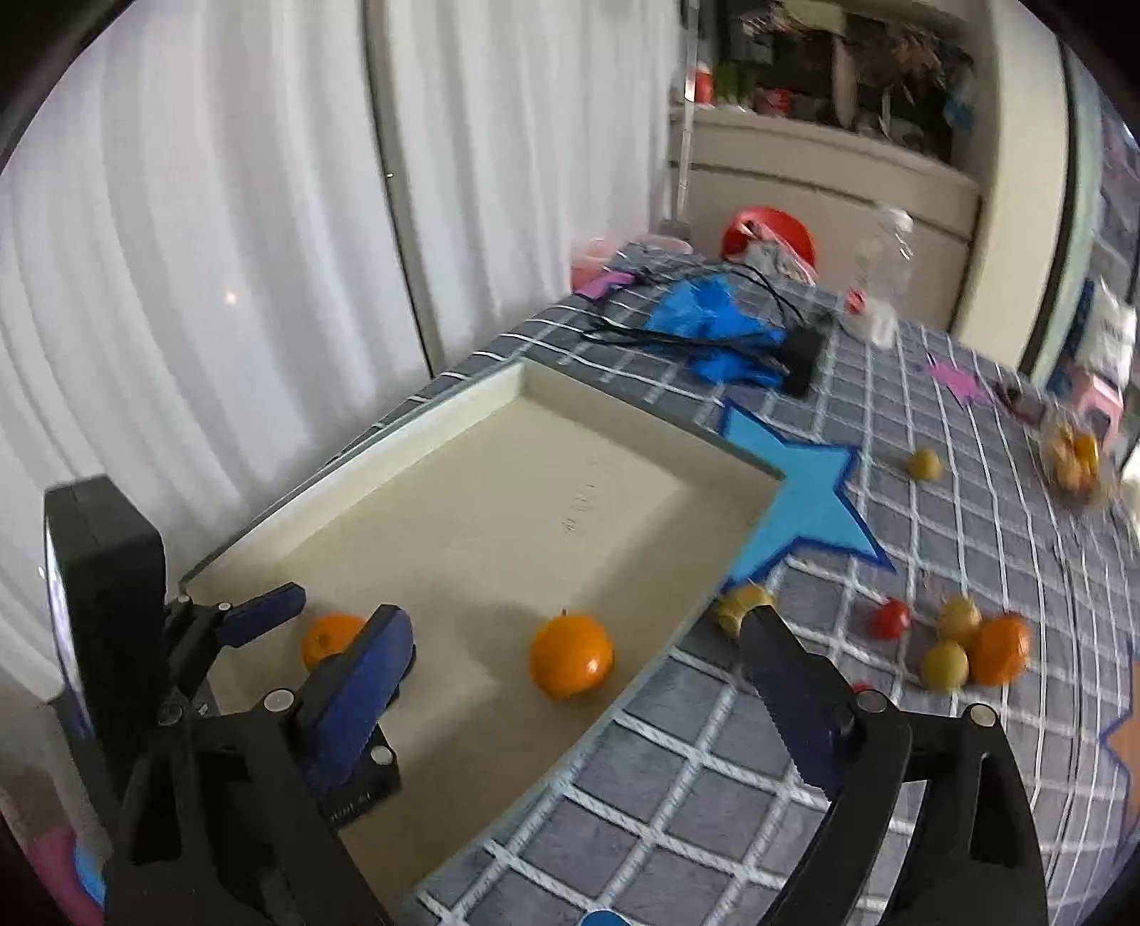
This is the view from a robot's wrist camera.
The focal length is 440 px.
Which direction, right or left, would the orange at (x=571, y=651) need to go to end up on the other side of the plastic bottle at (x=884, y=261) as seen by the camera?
right
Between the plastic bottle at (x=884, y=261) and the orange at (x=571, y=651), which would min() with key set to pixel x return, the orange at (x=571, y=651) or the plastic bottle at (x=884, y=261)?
the orange
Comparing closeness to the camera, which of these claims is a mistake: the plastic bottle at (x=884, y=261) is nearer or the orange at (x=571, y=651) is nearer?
the plastic bottle is nearer
